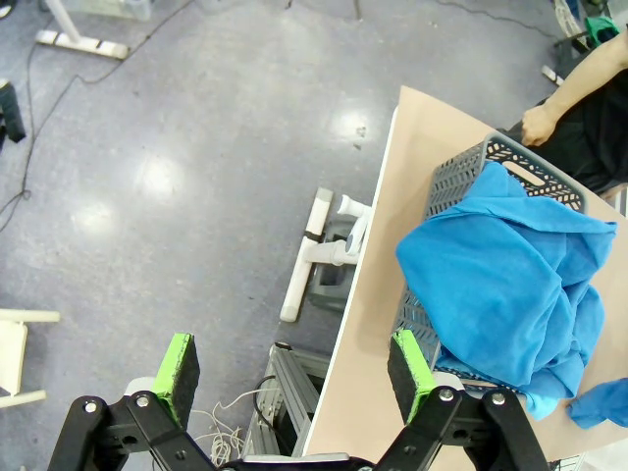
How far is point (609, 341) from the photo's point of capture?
599 mm

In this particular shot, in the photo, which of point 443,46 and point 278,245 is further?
point 443,46

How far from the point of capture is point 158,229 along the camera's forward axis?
1.201 m

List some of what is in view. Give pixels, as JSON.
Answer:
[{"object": "filled basket", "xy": [461, 181]}]

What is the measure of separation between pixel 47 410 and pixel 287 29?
190.8 cm

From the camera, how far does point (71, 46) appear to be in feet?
3.568

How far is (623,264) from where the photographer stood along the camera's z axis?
2.016 feet

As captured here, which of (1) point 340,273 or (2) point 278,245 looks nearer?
(1) point 340,273

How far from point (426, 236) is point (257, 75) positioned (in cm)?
118.9

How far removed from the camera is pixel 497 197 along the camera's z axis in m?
0.323

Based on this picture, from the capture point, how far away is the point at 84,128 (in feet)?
3.747

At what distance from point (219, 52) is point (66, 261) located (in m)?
1.011

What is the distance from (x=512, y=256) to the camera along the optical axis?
0.997 feet

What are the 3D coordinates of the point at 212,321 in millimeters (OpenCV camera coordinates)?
(-374, 307, 1234)

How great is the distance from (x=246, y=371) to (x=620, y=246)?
1.260m

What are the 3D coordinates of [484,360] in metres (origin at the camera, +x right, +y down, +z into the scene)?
(0.169, 0.124, 0.314)

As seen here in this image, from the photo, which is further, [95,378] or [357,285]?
[95,378]

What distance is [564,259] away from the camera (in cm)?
31.1
